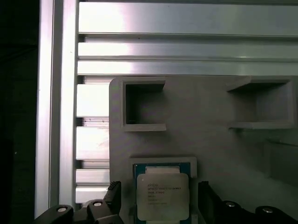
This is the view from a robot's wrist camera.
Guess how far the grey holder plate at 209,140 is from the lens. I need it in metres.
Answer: 0.167 m
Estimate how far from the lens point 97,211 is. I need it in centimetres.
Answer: 10.2 cm
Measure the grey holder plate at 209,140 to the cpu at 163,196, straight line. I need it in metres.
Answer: 0.064 m
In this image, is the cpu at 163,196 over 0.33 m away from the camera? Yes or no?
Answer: no
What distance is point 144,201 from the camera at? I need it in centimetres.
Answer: 15.0 cm
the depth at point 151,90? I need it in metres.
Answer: 0.162 m
